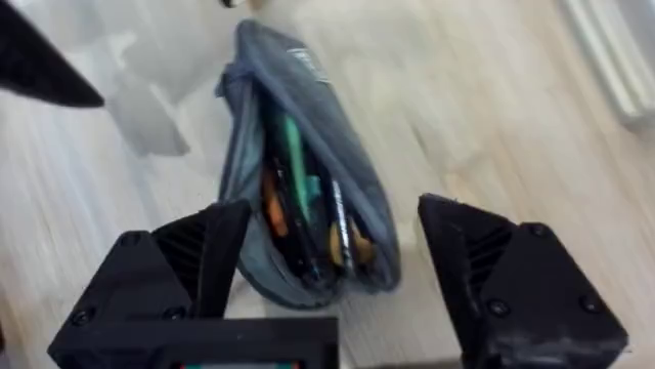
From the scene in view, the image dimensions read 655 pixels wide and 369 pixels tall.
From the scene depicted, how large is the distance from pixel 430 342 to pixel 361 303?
0.06 m

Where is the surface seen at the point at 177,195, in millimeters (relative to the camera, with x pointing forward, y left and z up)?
(338, 139, -14)

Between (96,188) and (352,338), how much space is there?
0.27 meters

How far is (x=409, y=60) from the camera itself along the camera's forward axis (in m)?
0.34

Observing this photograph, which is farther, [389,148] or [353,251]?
[389,148]

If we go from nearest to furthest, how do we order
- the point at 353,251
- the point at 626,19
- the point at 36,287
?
the point at 353,251 < the point at 626,19 < the point at 36,287

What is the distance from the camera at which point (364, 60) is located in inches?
13.37

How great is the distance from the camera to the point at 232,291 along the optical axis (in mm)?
325

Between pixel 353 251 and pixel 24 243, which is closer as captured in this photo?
pixel 353 251

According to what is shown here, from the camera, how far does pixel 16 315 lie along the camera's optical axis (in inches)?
13.22

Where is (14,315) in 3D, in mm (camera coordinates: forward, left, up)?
(336, 285, -122)

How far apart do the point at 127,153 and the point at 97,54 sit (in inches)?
4.02

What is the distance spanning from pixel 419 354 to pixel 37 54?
13.15 inches

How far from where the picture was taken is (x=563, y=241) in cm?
31.1

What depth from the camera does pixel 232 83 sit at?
0.849 ft

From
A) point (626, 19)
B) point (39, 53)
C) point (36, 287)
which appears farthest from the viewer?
point (36, 287)

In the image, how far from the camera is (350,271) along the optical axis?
0.28 metres

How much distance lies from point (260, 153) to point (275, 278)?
0.09 m

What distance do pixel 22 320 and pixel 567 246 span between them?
0.48m

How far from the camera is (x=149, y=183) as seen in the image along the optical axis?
0.34 metres

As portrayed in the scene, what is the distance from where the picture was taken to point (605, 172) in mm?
315

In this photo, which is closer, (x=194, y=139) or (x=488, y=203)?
(x=488, y=203)

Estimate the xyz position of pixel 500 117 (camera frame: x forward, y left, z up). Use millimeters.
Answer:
(326, -147, 54)
